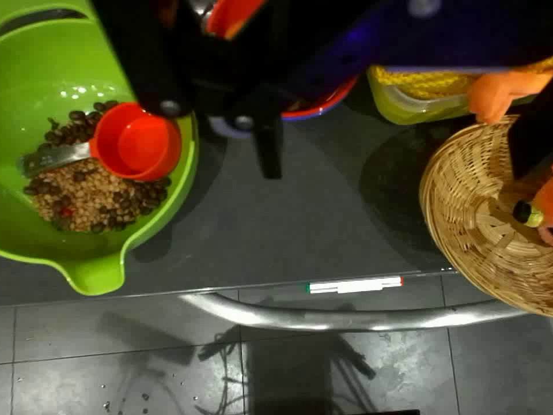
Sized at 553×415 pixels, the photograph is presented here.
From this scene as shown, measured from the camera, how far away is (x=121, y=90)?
0.526 metres

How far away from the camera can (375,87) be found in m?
0.470

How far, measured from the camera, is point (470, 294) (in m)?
1.283

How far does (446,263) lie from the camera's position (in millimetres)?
484

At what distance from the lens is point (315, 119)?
0.519 metres

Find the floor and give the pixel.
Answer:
[398, 368]

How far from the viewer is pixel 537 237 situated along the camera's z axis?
476 millimetres

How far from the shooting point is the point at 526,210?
437 millimetres
